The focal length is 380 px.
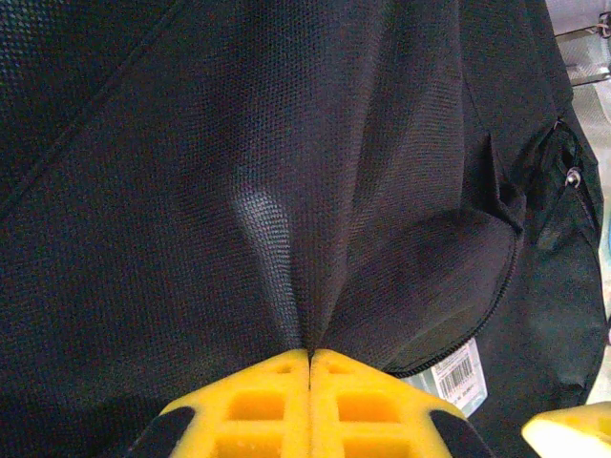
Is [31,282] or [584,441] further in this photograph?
[584,441]

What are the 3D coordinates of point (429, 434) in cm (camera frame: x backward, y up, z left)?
(-5.7, -3.2, -1.9)

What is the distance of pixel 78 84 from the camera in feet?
0.252

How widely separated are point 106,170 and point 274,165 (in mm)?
37

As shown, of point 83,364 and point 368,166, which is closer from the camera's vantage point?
point 83,364

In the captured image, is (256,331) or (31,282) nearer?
(31,282)

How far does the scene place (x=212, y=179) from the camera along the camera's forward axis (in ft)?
0.296

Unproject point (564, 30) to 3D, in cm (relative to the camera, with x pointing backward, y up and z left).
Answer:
(-21.5, 11.5, -15.0)

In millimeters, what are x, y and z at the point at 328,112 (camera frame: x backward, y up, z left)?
(-91, 28, -6)

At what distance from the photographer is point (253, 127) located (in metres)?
0.089

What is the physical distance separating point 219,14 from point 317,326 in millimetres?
81

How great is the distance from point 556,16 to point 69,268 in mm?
274

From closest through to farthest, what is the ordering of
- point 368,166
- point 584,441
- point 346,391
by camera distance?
1. point 346,391
2. point 368,166
3. point 584,441

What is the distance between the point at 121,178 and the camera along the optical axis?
0.276 feet

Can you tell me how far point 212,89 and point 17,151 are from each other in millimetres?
43

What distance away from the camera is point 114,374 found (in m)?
0.083

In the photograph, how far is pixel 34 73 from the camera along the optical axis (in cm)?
7.2

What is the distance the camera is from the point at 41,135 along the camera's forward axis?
0.074 metres

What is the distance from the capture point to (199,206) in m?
0.091

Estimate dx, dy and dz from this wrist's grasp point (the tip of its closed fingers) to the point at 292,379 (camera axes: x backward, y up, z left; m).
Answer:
(0.021, 0.000, 0.004)

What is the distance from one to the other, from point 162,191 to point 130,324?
0.103 feet

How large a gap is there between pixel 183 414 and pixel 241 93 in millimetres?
70

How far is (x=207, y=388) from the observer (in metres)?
0.071

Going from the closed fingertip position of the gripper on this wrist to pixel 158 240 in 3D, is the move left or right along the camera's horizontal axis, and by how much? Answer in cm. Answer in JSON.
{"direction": "left", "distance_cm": 3.6}

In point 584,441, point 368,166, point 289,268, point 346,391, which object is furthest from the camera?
point 584,441

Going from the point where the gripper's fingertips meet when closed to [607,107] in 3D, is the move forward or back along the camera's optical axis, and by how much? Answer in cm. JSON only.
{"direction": "forward", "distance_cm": 16.3}

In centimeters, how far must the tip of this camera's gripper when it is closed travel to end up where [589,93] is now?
27.3
